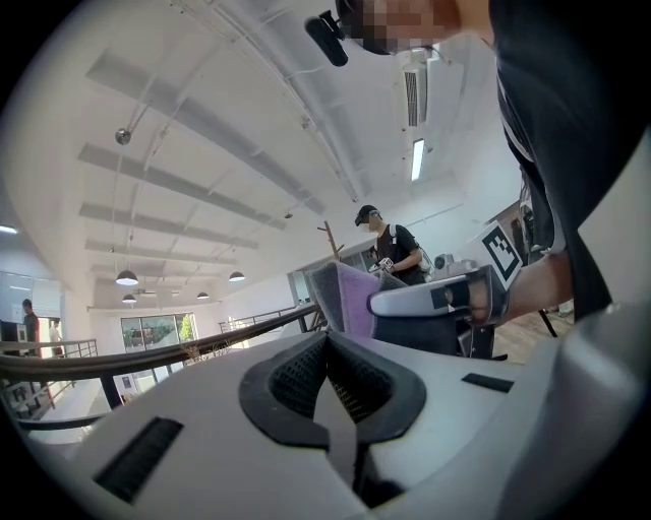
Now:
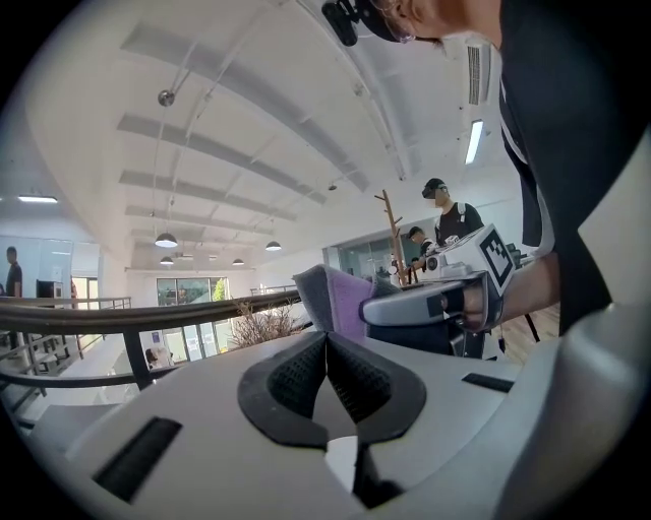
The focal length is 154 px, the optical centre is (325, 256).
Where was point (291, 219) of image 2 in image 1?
[253, 248]
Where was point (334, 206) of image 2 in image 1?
[294, 232]
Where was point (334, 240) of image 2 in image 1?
[297, 265]
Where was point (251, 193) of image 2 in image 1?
[211, 224]
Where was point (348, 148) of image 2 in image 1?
[301, 177]
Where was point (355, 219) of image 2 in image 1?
[315, 243]
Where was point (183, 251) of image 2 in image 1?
[145, 287]
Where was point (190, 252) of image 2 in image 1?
[152, 288]
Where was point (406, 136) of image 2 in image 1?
[354, 161]
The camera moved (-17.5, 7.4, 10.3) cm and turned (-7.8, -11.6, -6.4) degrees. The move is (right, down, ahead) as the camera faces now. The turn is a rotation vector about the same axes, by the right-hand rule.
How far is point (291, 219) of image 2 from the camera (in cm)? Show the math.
In image 1: (253, 248)
Lens distortion: small
With the camera's turn undone = (253, 248) rotated by (7.8, 11.6, 6.4) degrees = (290, 222)
Disparity in y = 222 - 219 = 3 px, too small to triangulate
Depth ≈ 586.7 cm
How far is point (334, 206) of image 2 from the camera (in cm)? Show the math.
In image 1: (294, 232)
Lens distortion: small
With the camera's turn undone = (294, 232) rotated by (7.8, 11.6, 6.4) degrees = (329, 209)
Disparity in x = 329 - 334 = -5 px, too small to triangulate
Depth ≈ 509.7 cm
